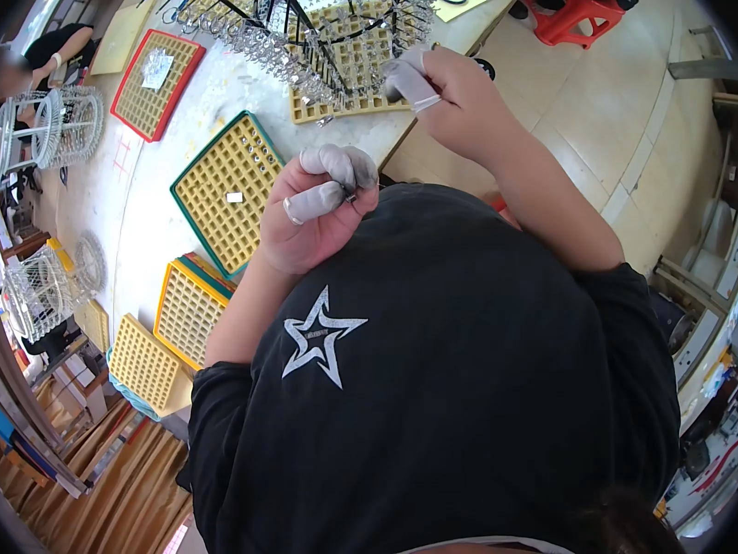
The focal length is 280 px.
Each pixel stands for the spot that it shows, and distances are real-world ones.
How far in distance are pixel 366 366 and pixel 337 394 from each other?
27 millimetres

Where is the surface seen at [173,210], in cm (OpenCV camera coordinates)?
(-48.4, -16.6, 56.8)

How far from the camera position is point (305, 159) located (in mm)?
184

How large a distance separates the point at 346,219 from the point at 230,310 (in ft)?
0.511

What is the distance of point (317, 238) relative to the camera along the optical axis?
0.224 meters

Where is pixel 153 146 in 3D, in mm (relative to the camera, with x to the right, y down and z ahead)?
(-551, -336, 511)

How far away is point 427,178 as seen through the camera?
3.997ft

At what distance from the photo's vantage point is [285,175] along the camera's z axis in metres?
0.194

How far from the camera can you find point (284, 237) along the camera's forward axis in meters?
0.187

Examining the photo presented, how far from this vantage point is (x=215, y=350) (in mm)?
279

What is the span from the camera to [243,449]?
158 mm

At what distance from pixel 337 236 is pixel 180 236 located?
596 millimetres

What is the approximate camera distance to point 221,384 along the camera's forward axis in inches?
9.74

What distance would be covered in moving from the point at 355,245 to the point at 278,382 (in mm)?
131

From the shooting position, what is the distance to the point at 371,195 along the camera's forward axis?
0.580 ft

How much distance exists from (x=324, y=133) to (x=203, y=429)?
51.2 centimetres

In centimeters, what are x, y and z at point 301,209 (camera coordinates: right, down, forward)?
(-4.3, -4.3, 17.4)

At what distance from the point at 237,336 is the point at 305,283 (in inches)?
3.88
